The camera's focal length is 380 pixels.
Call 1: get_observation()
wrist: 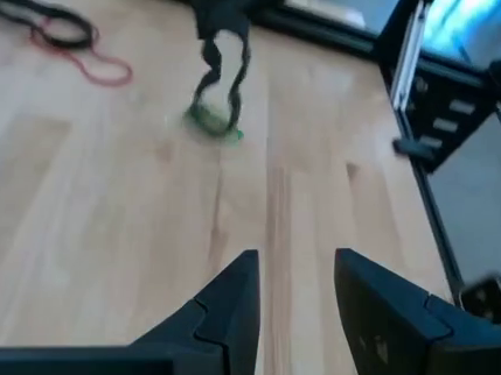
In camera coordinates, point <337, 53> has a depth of 584 mm.
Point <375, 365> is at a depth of 77 mm.
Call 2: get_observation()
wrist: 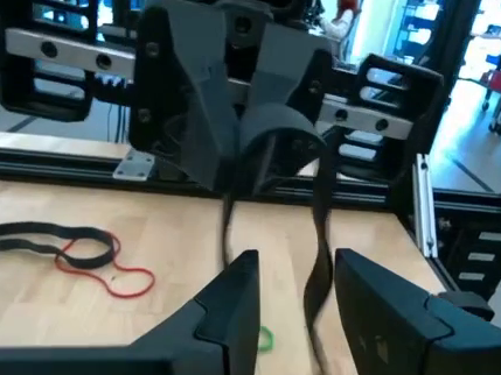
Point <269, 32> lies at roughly 145 mm from the camera.
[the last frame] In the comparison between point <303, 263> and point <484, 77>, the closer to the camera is point <303, 263>.
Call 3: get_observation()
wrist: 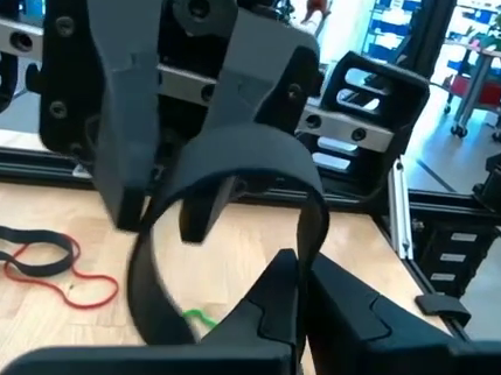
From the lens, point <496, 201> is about 607 mm away.
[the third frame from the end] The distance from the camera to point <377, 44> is 583 mm.
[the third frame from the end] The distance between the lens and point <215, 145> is 383 mm.
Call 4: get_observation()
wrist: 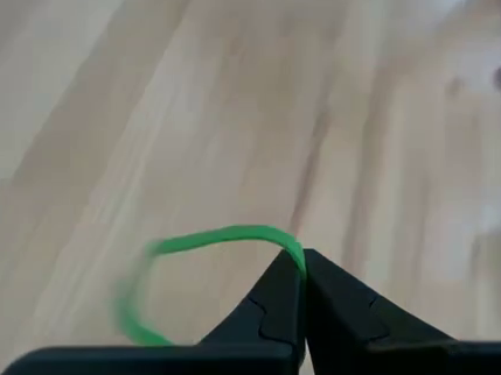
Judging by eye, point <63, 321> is 221 mm from the camera.
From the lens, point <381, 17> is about 417 mm away.
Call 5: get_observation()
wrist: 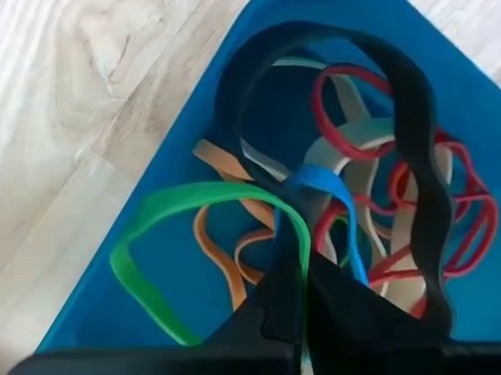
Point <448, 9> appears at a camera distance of 127 mm.
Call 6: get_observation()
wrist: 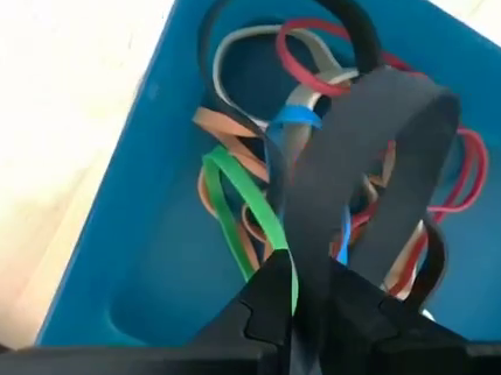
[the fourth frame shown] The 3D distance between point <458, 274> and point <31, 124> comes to 358 mm.
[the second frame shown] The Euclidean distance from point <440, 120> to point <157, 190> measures 418 mm.
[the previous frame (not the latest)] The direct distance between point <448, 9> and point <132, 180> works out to 126 mm.
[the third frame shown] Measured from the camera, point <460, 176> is 2955 mm away.
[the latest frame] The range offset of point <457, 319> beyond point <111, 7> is 41 mm.
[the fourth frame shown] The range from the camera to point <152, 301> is 240 mm.
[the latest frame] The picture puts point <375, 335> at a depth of 59 mm.
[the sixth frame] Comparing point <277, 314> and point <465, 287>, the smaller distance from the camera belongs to point <277, 314>.
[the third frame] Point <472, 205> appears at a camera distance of 625 mm.
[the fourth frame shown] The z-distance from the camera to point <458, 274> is 327 mm.
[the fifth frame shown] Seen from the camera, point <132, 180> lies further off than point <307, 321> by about 56 mm.
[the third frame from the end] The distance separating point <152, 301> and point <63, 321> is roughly 51 mm.
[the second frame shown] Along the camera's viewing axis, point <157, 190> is 571 mm out.
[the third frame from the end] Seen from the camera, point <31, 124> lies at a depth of 255 mm.
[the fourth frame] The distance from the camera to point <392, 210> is 328 mm.
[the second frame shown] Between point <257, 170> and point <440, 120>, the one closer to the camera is point <257, 170>.
